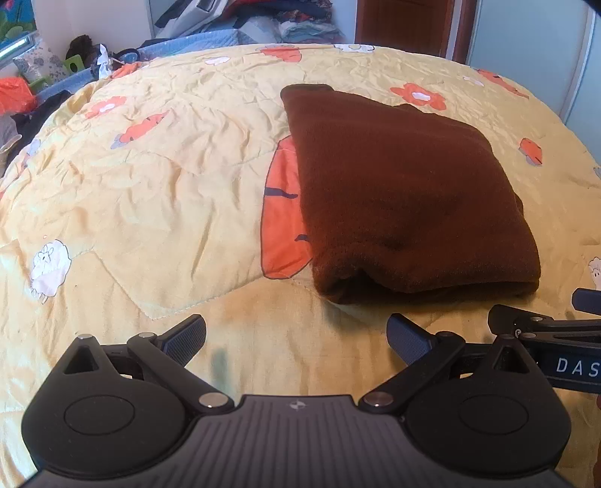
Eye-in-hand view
1. Pixel (x=139, y=208) and pixel (x=503, y=324): which one is nearer to the camera?
pixel (x=503, y=324)
2. Depth check: is pixel (x=129, y=237) in front of pixel (x=269, y=85) from the camera's point of view? Write 1 for yes and 0 for no.
1
3. Has pixel (x=122, y=112) got more than 7.5 inches of space between it and the camera? Write 1 for yes and 0 for no.
1
4. distance from pixel (x=122, y=112) to pixel (x=418, y=237)?
18.8 inches
5. How far off is pixel (x=212, y=353) from pixel (x=269, y=85)?
15.7 inches
